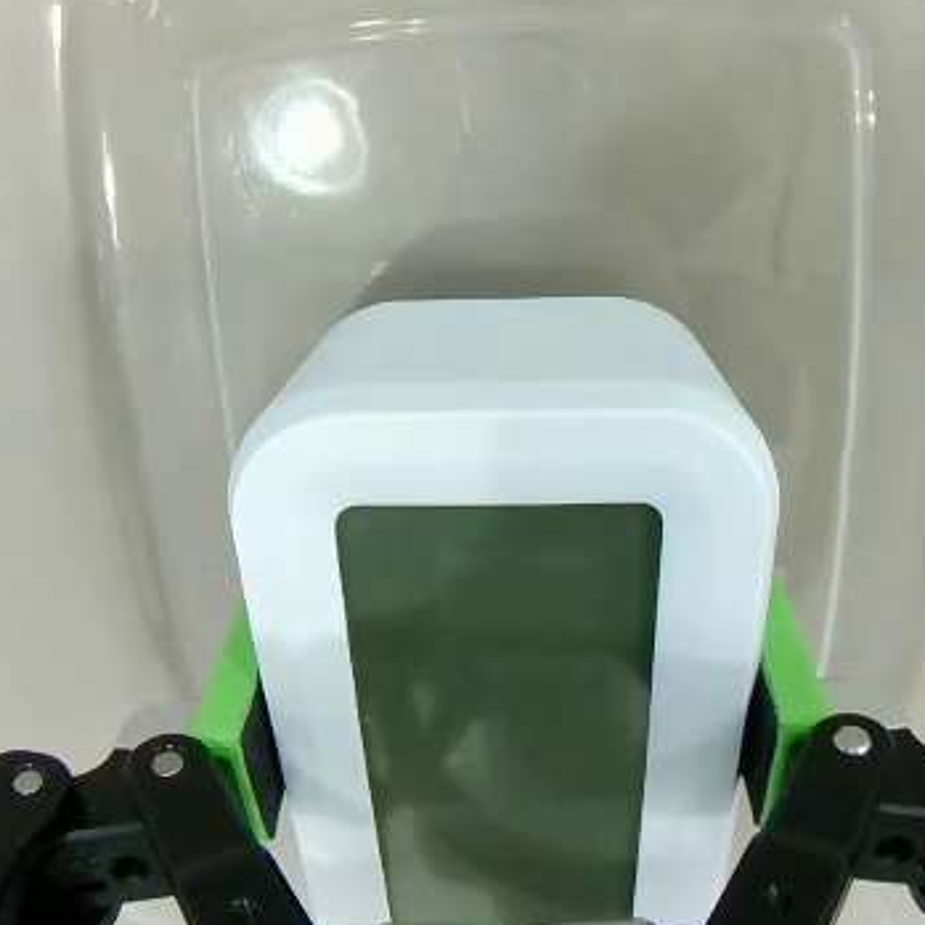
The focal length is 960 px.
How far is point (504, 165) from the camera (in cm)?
15.6
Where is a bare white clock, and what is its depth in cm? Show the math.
Location: (499, 616)
Edges: (252, 622), (764, 611)
Apparent size = √((764 − 252)² + (622 − 611)²) = 512 px
Real size ≈ 6.0 cm
Depth = focal length × real size / apparent size = 960 × 6.0 / 512 = 11.2 cm
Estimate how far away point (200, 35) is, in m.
0.15
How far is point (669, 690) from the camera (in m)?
0.11
